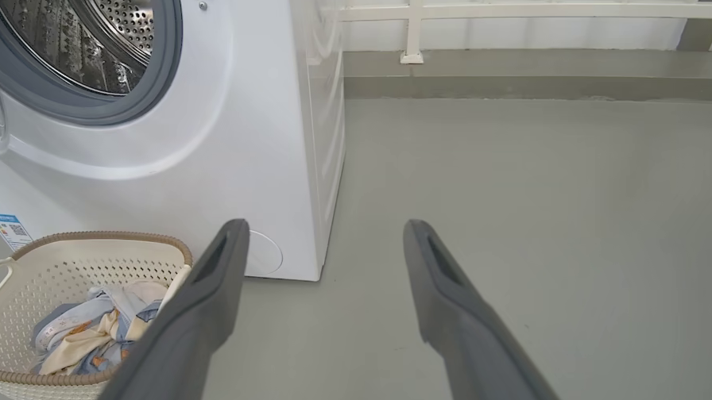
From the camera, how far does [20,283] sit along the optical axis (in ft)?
1.702

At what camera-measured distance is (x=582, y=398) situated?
0.513 m

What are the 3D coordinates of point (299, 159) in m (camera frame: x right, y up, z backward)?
(-0.069, 0.049, -0.470)

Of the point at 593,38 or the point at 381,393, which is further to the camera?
the point at 593,38

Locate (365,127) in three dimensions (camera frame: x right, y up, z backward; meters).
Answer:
(0.022, 0.190, -1.037)

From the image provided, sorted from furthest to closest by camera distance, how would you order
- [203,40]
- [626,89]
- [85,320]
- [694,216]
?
1. [626,89]
2. [694,216]
3. [85,320]
4. [203,40]

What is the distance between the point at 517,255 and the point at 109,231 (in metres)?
0.640

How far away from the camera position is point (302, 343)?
567 mm

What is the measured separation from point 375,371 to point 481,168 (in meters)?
0.508

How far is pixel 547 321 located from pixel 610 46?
1.002 metres

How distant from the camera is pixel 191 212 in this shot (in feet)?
1.794

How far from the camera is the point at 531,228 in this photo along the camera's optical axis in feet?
2.413

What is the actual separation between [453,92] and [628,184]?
485mm

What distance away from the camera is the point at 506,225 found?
0.743 meters

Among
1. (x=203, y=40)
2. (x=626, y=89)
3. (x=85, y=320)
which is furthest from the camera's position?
(x=626, y=89)

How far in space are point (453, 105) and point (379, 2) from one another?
367 millimetres

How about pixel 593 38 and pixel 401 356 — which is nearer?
pixel 401 356

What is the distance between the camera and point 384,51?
1.216 metres

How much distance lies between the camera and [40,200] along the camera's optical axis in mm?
558

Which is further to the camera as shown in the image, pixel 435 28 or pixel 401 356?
pixel 435 28

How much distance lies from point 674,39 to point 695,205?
27.35 inches

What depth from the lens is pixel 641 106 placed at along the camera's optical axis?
41.98 inches

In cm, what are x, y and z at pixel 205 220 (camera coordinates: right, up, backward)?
(-21.6, -3.0, -55.3)
